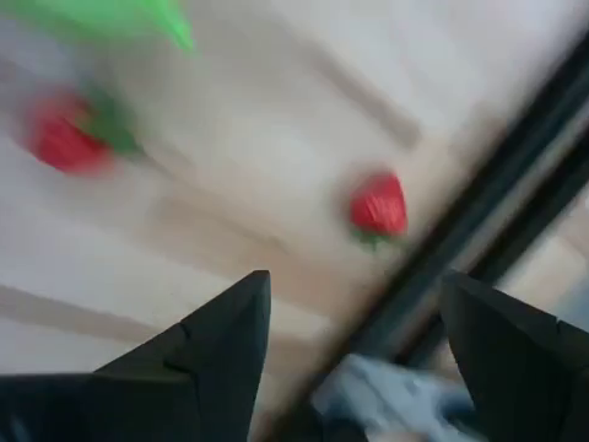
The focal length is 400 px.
**Question:** Depth to the small strawberry at (379, 205), please.
[A] 21 centimeters [B] 5 centimeters [C] 10 centimeters
**Answer:** A

**Question:** What depth would a depth sensor at the camera report for the spot at pixel (423, 165)?
[A] 48 centimeters [B] 213 centimeters [C] 101 centimeters [D] 23 centimeters
**Answer:** D

**Question:** Find which of the spot at pixel (503, 30) and the spot at pixel (32, 89) lies farther from the camera.
[A] the spot at pixel (32, 89) [B] the spot at pixel (503, 30)
**Answer:** B

**Question:** How far is the small strawberry at (379, 205) from the spot at pixel (54, 43)?
[A] 34 centimeters [B] 74 centimeters [C] 16 centimeters
**Answer:** C

**Question:** The spot at pixel (367, 389) — depth?
[A] 28 centimeters [B] 59 centimeters [C] 124 centimeters
**Answer:** A

**Question:** Estimate the camera's range to the spot at pixel (97, 217).
[A] 12 centimeters [B] 20 centimeters
**Answer:** B

**Question:** Say the depth of the spot at pixel (54, 43).
[A] 5 centimeters [B] 16 centimeters [C] 30 centimeters [D] 9 centimeters
**Answer:** B

